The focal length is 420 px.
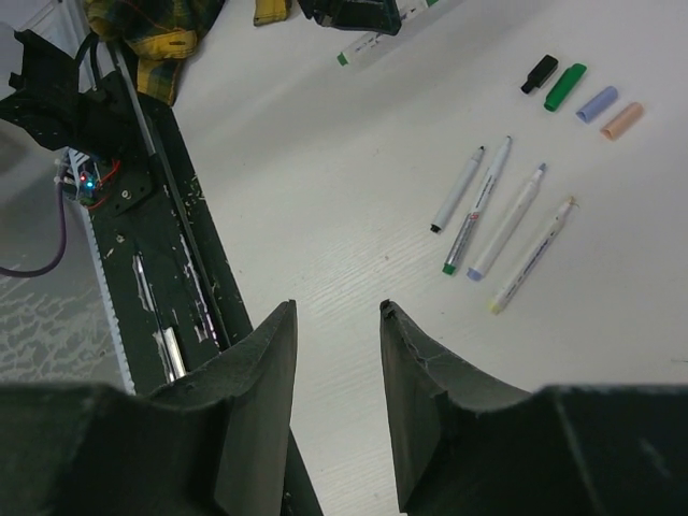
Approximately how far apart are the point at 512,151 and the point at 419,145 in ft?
0.267

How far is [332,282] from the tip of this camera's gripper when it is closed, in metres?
0.246

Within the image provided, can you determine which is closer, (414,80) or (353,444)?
(353,444)

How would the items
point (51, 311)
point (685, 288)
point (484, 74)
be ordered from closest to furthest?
1. point (685, 288)
2. point (484, 74)
3. point (51, 311)

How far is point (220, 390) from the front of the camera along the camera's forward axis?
0.073m

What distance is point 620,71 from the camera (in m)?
0.341

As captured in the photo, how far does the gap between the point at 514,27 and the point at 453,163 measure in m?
0.139

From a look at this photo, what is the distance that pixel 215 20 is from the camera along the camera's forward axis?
1.675 ft

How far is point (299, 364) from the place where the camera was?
1.287 feet

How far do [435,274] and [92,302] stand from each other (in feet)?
1.305

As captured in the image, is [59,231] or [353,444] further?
[59,231]

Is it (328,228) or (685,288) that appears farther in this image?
(328,228)

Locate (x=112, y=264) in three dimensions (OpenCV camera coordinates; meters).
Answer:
(-0.271, 0.007, 0.489)

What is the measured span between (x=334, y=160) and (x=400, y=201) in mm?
82

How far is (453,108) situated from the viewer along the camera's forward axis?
0.385 m

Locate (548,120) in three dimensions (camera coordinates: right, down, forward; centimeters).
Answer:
(17.4, -11.8, 35.4)

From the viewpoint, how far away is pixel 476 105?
14.88 inches

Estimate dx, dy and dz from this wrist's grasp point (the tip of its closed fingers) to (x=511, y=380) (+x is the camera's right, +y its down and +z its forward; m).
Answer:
(0.133, 0.078, 0.179)

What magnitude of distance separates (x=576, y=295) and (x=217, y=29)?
0.490 metres

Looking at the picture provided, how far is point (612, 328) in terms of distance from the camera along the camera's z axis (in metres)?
0.311

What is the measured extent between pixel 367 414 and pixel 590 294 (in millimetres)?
205

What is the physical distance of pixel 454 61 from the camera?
0.393 metres

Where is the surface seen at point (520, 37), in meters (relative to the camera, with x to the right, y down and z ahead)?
(0.160, -0.201, 0.375)

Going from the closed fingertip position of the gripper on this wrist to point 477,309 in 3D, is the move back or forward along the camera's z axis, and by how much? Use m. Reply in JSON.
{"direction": "forward", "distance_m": 0.197}

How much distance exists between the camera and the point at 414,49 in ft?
1.344

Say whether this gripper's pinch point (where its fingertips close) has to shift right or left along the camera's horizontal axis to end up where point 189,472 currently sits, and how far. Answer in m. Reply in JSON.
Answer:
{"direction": "left", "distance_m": 0.017}

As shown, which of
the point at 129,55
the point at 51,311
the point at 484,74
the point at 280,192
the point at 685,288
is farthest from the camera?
the point at 129,55
